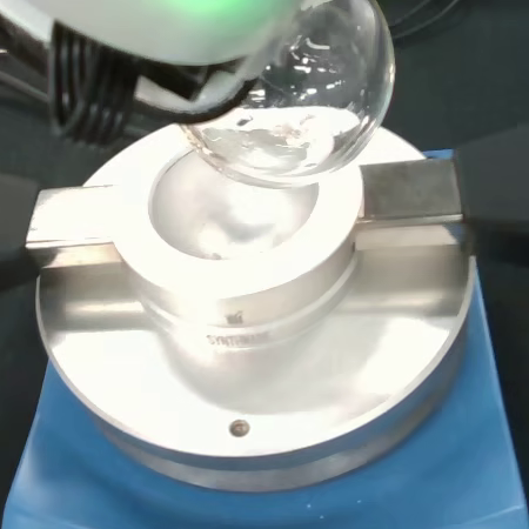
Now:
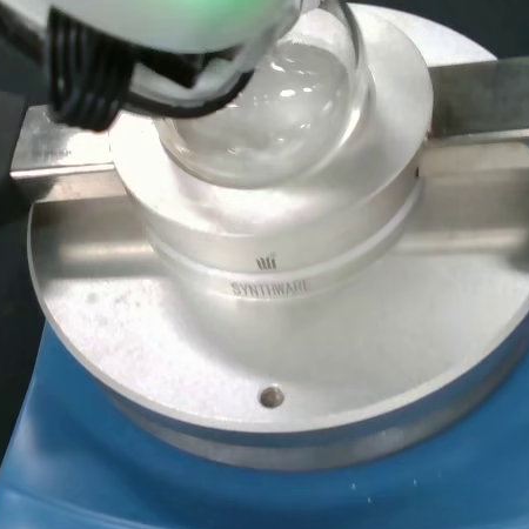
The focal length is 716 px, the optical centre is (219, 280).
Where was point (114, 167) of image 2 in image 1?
[111, 241]
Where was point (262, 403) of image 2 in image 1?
[232, 433]
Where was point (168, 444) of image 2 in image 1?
[153, 473]
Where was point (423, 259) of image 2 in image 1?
[361, 315]
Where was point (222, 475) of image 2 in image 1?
[199, 498]
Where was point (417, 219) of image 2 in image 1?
[356, 284]
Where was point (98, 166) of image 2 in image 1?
[98, 239]
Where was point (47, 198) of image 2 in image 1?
[53, 264]
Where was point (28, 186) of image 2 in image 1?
[40, 255]
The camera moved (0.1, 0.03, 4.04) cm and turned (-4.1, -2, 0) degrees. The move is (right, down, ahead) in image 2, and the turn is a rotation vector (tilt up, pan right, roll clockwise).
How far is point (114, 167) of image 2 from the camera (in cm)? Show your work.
In image 1: (111, 241)
Lens distortion: small
Corrected for the turn = (111, 241) rotated by (4.1, 2, 0) degrees = (136, 190)
Disparity in y = 190 - 167 = 23 px
Pixels from centre = 190 - 280 = -90 px
Depth = (focal length * move down - pixels from centre * move ahead) / disparity = (716 * 0.03 - (-90) * 4.04) / 23 = (21.48 - (-363.6)) / 23 = 385.08 / 23 = 16.7 cm
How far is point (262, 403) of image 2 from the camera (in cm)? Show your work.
In image 1: (232, 433)
Lens distortion: small
Corrected for the turn = (232, 433) rotated by (4.1, 2, 0) degrees = (257, 380)
Disparity in y = 380 - 403 = -23 px
Pixels from centre = 380 - 280 = 100 px
Depth = (focal length * move down - pixels from centre * move ahead) / disparity = (716 * 0.03 - 100 * 4.04) / (-23) = (21.48 - 404) / (-23) = -382.52 / (-23) = 16.6 cm
